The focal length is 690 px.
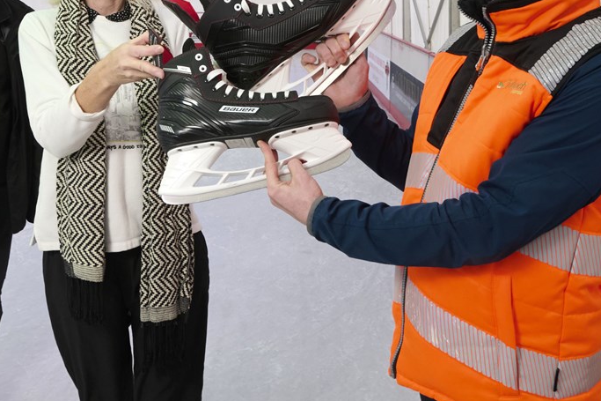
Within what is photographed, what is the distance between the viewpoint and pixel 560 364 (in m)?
1.16

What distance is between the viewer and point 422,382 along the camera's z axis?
1.27m

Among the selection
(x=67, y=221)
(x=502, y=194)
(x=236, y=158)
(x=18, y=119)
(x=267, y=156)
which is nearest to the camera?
(x=502, y=194)

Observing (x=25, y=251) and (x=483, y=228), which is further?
(x=25, y=251)

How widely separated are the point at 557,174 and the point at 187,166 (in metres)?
0.60

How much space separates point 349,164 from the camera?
6356mm

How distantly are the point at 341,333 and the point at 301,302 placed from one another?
1.07 feet

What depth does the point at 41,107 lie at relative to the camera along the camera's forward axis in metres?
1.35

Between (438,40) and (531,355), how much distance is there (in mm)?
8864

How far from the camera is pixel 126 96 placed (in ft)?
4.67

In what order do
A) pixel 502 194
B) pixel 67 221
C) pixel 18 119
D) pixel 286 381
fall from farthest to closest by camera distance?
pixel 286 381 > pixel 18 119 > pixel 67 221 > pixel 502 194

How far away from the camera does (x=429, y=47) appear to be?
9.37 metres

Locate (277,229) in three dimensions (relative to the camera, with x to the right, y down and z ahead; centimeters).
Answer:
(-16, 16, 435)

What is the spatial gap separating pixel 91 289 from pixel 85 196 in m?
0.21

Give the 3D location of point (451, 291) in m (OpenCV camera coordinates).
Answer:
(0.24, 0.14, 1.19)

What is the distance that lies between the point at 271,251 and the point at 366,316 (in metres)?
0.88

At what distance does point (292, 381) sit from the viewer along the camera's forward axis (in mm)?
2733

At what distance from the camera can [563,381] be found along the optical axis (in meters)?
1.17

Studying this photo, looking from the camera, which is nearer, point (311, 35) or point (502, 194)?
point (502, 194)

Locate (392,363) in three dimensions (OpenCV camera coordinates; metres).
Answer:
(0.16, 0.29, 1.36)

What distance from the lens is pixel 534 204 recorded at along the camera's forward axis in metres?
1.00

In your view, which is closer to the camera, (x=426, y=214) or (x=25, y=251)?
(x=426, y=214)

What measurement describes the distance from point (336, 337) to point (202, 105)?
2003mm
